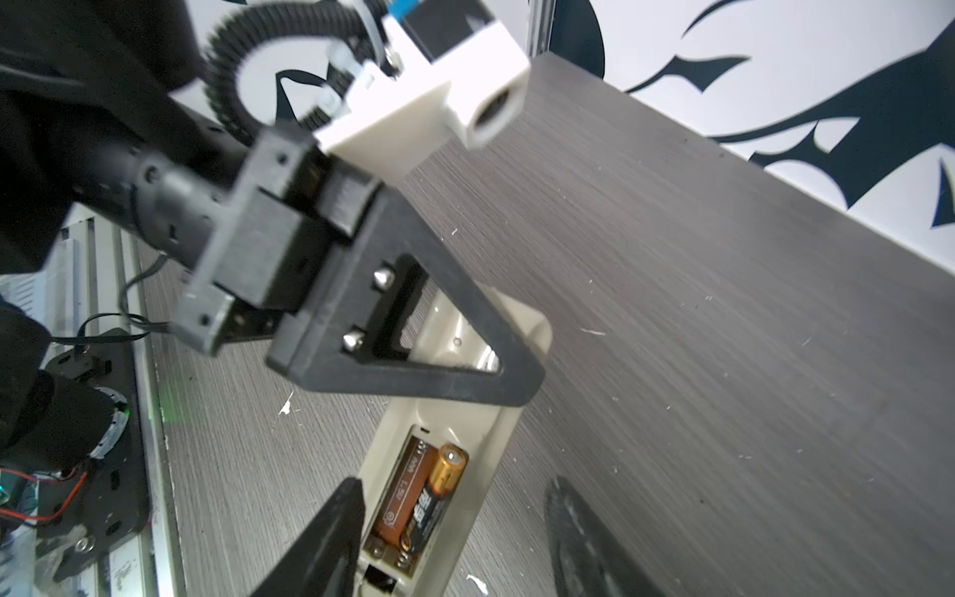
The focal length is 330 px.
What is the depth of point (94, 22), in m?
0.089
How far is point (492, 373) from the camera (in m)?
0.115
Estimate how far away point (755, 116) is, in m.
0.433
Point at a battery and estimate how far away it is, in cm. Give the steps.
Position in the image: (452, 458)
Edges: (409, 553), (457, 447)
Size in the image = sqrt((457 - 409)**2 + (553 - 447)**2) = 116 px
True size ~ 4.2 cm
Distance from the camera = focal length * true size / size in the image = 330 * 4.2 / 116 = 11.9 cm
